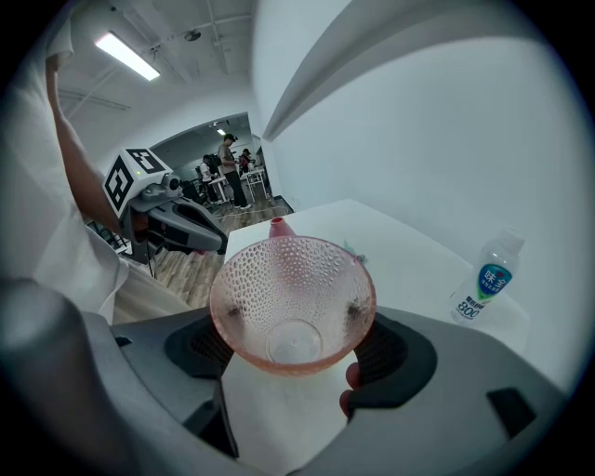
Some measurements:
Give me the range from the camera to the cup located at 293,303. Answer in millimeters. 98 millimeters
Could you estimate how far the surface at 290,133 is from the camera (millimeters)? 1409 millimeters
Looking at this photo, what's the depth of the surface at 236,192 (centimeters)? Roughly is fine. 313 centimeters
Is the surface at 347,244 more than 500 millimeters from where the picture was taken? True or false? false
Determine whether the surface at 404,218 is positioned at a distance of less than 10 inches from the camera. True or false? false
